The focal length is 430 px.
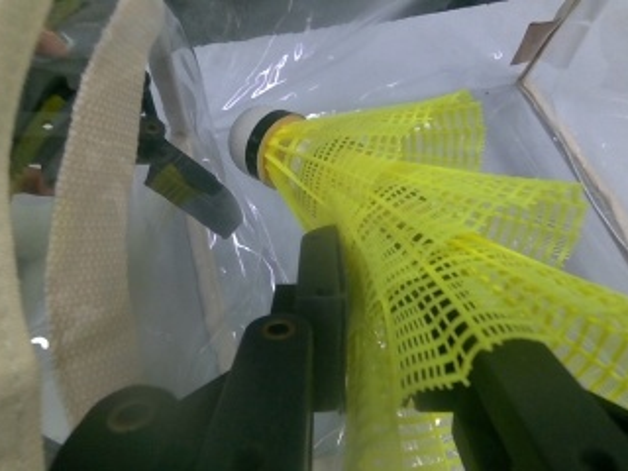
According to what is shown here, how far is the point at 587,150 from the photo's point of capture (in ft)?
0.908

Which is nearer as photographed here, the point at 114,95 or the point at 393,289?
the point at 393,289

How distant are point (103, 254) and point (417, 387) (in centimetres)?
8.7

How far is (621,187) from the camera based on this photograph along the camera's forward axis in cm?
26.6

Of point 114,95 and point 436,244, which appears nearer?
point 436,244

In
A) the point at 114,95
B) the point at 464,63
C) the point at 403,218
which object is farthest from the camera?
the point at 464,63

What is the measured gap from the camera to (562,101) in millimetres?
294

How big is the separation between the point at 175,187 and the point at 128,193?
0.041 m

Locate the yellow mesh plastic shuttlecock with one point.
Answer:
(420, 226)

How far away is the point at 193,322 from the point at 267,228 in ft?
0.211

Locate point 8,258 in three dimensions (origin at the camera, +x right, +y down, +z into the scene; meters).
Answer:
(-0.053, 0.004, 0.075)

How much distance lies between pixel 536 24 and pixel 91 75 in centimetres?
25.2

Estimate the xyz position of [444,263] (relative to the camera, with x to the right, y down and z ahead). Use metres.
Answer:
(0.025, 0.005, 0.081)

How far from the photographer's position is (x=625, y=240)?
0.248 meters

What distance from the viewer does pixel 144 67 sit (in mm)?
120

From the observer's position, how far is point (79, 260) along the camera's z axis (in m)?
0.108

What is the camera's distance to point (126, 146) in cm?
11.9

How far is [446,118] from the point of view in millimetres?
131
